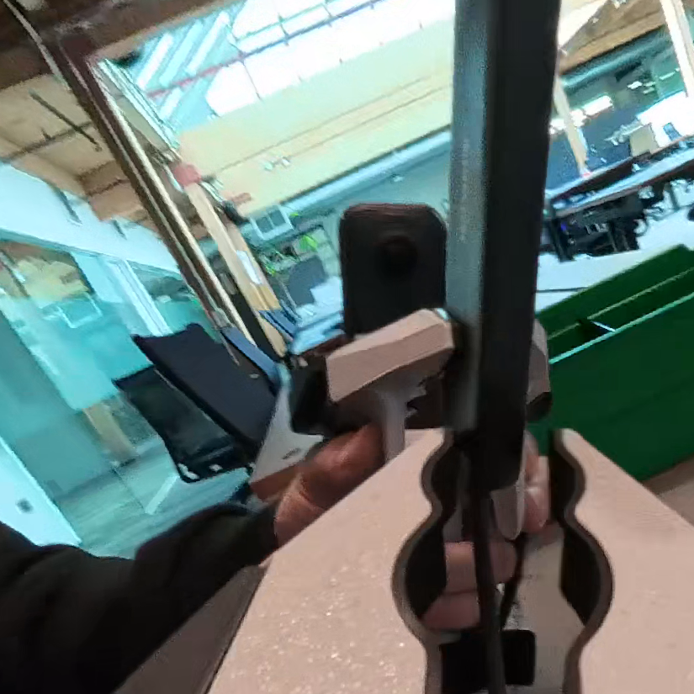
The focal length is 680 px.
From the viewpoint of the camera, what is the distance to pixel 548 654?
290mm

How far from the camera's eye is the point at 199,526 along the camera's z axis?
351 millimetres

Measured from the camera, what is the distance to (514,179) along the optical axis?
0.124m

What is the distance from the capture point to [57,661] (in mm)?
330

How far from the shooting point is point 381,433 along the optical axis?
0.195m

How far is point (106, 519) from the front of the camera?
537.6cm

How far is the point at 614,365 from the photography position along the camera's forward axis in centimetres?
39.1

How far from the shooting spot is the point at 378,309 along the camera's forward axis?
30.1 cm
